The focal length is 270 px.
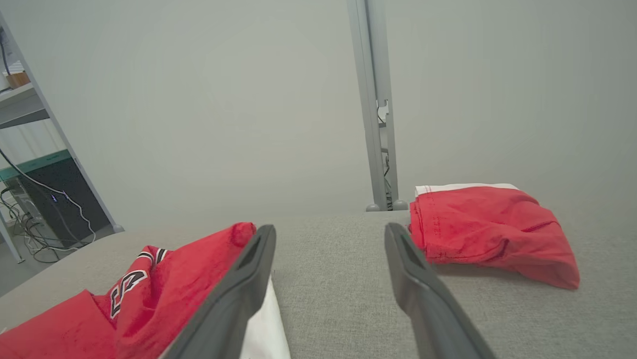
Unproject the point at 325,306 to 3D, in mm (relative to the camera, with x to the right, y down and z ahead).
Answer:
(7, 121, 246)

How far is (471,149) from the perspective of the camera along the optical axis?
0.62 metres

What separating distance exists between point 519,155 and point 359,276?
54.6cm

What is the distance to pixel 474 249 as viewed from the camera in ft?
0.79

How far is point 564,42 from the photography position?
0.51 meters

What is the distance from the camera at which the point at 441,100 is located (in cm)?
60.8

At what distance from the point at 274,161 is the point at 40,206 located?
1635 millimetres

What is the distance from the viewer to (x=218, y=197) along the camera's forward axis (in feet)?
2.78

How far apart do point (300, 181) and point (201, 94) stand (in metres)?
0.34

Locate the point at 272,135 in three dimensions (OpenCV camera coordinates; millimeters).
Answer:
(-121, -114, 730)

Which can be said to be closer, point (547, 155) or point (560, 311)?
point (560, 311)

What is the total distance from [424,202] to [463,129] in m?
0.38

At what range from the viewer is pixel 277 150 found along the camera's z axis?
0.74m

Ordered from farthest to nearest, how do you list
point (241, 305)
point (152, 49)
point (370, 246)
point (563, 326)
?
point (152, 49) > point (370, 246) > point (563, 326) > point (241, 305)

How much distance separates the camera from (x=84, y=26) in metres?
0.74

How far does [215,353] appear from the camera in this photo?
55 mm

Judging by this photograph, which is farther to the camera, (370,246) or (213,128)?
(213,128)
